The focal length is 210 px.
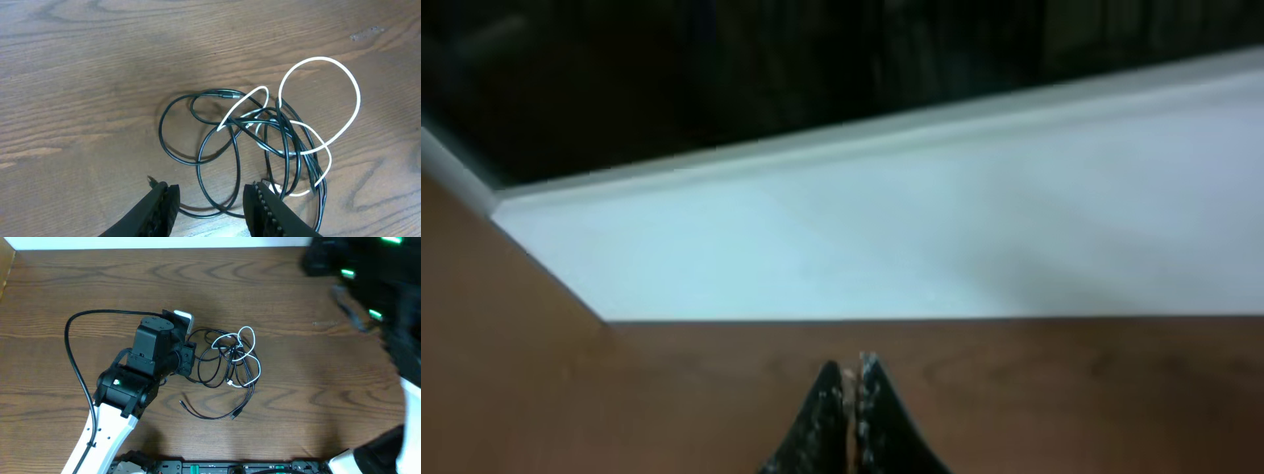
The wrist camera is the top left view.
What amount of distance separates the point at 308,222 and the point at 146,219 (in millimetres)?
319

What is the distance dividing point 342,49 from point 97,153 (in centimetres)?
47.4

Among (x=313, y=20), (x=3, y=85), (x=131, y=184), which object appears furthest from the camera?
(x=313, y=20)

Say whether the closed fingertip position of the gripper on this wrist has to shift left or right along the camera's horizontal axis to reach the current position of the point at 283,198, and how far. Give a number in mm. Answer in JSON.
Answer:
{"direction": "right", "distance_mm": 109}

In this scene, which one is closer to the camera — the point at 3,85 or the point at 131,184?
the point at 131,184

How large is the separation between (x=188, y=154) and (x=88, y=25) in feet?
0.95

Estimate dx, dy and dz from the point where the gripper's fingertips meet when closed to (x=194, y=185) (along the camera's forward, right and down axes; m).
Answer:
(0.219, -0.025, 0.065)

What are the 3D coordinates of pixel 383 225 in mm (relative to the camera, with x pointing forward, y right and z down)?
(324, 262, 163)

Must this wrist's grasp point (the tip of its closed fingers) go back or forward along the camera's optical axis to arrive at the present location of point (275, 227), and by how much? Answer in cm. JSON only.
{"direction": "back", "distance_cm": 2.5}

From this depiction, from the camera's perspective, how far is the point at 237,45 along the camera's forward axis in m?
0.39

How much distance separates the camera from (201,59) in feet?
1.24

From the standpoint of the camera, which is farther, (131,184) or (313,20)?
(313,20)

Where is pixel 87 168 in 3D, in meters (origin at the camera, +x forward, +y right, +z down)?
(0.307, -0.181, 0.072)

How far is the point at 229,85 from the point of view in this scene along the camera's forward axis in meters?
0.37

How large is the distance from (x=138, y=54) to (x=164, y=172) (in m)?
0.21

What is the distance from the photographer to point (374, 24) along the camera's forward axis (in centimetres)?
44.1

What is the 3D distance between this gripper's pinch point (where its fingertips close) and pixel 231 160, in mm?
239

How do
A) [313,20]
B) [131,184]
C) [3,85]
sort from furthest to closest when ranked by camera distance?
[313,20]
[3,85]
[131,184]

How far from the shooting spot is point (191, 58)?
377 millimetres

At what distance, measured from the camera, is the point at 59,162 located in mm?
306

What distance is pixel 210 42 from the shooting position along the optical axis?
39.0 cm

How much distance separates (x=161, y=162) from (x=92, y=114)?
5.19 inches

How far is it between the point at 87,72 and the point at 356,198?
1.566ft

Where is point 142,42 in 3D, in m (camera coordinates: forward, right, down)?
(0.377, -0.124, -0.136)

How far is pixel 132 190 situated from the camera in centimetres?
30.5

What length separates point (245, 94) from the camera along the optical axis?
36.4 cm
